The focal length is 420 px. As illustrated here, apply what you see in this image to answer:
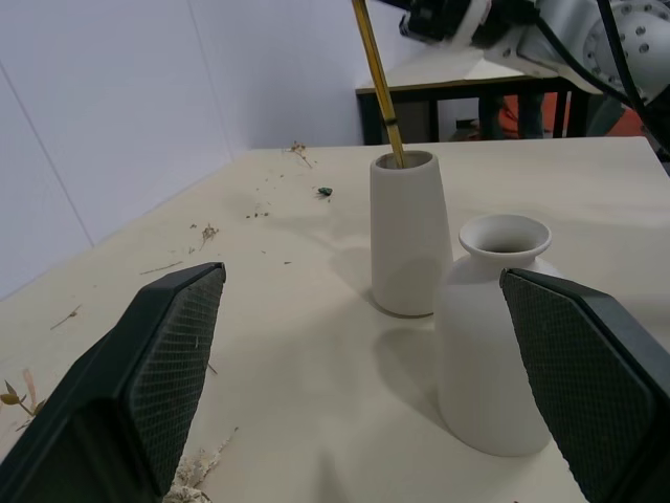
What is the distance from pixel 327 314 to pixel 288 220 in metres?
0.23

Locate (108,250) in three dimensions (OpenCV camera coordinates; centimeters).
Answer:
(-33.3, -0.3, 60.4)

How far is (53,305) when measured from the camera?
488 mm

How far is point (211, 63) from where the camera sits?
792mm

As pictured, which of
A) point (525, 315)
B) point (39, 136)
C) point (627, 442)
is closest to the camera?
point (627, 442)

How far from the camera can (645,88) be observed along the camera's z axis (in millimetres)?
273

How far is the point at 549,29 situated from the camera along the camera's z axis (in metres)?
0.28

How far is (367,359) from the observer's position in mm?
328

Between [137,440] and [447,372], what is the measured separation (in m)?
0.20

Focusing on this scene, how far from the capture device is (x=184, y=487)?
0.25m

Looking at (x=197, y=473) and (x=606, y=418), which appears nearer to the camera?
(x=606, y=418)

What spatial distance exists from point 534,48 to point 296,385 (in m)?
0.30

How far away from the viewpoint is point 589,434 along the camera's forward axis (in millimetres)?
69

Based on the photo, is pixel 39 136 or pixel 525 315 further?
pixel 39 136

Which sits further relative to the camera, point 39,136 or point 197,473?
point 39,136

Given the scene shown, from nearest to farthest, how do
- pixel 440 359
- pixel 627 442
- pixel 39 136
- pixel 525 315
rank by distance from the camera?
pixel 627 442 < pixel 525 315 < pixel 440 359 < pixel 39 136

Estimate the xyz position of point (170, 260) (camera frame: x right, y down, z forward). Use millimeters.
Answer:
(-216, 9, 540)

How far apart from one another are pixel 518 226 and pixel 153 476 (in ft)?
0.67

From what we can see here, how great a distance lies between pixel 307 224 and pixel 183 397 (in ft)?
1.62

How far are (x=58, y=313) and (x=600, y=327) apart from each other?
21.32 inches

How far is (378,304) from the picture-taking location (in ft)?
1.26

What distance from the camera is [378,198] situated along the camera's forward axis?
12.76 inches

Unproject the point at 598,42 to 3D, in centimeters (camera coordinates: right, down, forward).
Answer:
(17.8, -14.3, 27.6)
